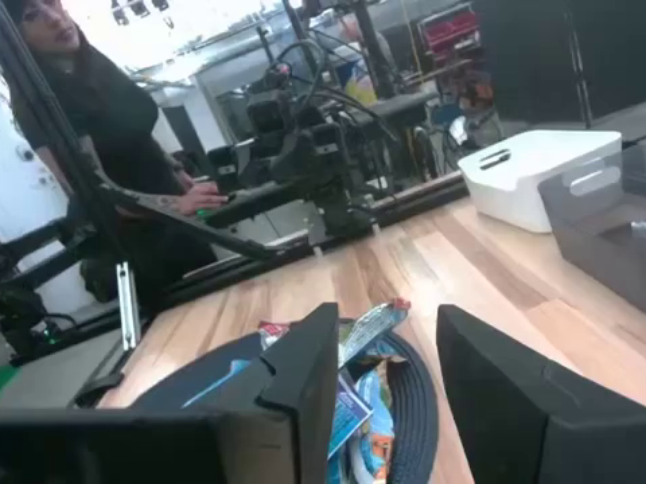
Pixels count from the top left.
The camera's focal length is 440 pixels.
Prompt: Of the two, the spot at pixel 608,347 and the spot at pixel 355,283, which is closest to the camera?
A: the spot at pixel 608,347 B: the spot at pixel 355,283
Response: A

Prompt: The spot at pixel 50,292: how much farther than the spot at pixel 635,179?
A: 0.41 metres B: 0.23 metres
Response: A

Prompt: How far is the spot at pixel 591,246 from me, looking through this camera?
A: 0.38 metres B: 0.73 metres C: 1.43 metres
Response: A

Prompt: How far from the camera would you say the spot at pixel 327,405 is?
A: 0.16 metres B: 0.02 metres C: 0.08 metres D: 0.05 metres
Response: C

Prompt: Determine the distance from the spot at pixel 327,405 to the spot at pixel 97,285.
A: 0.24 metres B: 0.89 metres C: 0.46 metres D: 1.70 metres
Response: B

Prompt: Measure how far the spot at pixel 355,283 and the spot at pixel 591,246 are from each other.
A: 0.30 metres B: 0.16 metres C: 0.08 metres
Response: A

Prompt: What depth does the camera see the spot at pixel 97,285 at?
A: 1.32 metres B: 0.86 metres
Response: B

